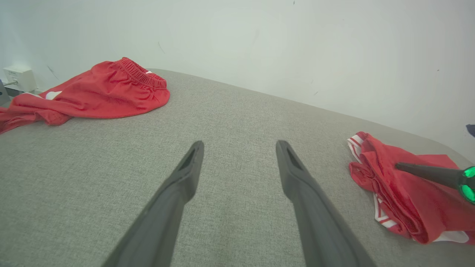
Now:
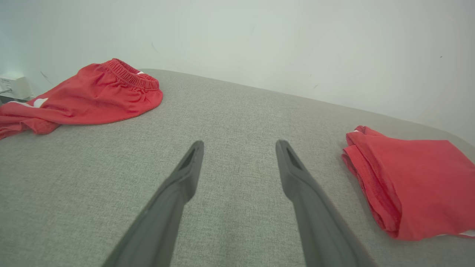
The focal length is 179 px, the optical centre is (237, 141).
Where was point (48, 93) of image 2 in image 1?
[61, 87]
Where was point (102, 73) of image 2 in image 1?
[115, 71]
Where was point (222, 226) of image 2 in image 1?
[223, 218]
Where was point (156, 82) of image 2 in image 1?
[164, 82]
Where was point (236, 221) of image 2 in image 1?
[237, 214]
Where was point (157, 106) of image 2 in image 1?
[164, 105]
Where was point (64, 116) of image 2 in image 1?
[76, 110]
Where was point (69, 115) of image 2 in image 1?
[81, 108]
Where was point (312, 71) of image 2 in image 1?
[313, 78]
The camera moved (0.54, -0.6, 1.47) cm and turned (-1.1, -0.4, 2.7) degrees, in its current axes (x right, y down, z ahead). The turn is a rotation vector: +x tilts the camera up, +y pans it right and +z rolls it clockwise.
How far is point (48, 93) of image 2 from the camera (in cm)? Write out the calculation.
Match in image 1: (61, 87)
Lens distortion: too large to triangulate
Depth ≈ 29.6 cm
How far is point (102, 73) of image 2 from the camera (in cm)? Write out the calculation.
Match in image 1: (115, 71)
Lens distortion: small
Without the rotation = (115, 71) rotated by (1.1, 0.4, -2.7) degrees = (113, 73)
Shift in x = 113 - 102 = 11 px
Pixels from centre = 113 - 237 = -124 px
Depth = (focal length × move right - pixels from centre × move ahead) / shift = (179 × 0.54 - (-124) × 1.47) / 11 = (96.66 - (-182.28)) / 11 = 278.94 / 11 = 25.4 cm
